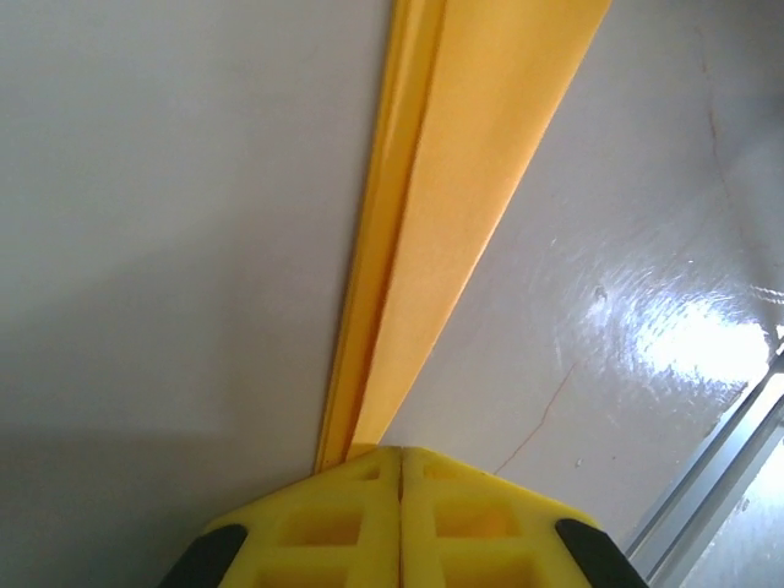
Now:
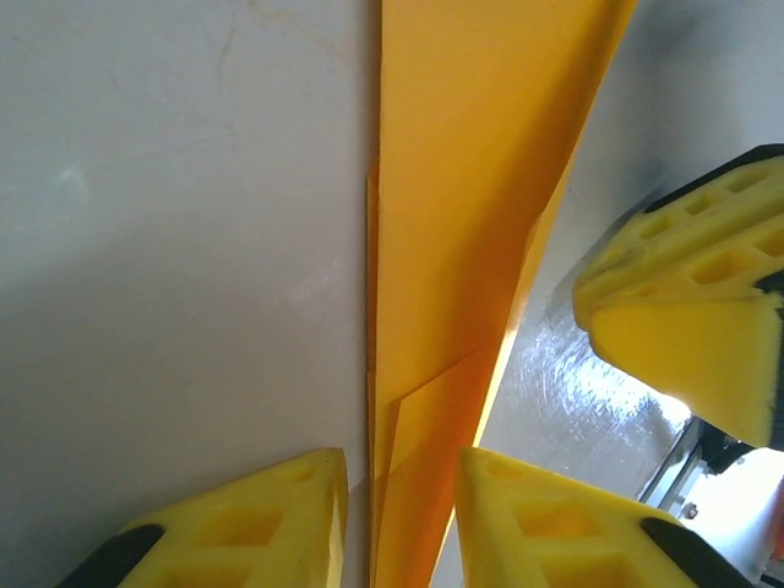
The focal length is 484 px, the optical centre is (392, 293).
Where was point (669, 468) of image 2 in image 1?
[776, 376]
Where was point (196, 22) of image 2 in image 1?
out of view
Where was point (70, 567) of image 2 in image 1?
on the gripper
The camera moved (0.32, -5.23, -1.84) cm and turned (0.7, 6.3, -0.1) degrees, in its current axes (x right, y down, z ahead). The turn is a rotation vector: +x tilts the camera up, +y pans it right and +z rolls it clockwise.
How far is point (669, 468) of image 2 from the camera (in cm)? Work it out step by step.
In image 1: (776, 376)
Lens distortion: small
Corrected for the turn = (776, 376) rotated by (-0.7, -6.3, 0.1) degrees = (696, 376)
Shift in y = 376 - 468 = -92 px
Pixels from centre = 376 - 293 = 83 px
Depth = (focal length · move down - pixels from centre · move ahead) / shift = (484 · (-5.23) - 83 · (-1.84)) / (-92) = (-2531.32 - (-152.72)) / (-92) = -2378.6 / (-92) = 25.9 cm
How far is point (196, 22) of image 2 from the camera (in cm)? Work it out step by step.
In image 1: out of view, so can't triangulate
Estimated depth ≈ 6.2 cm
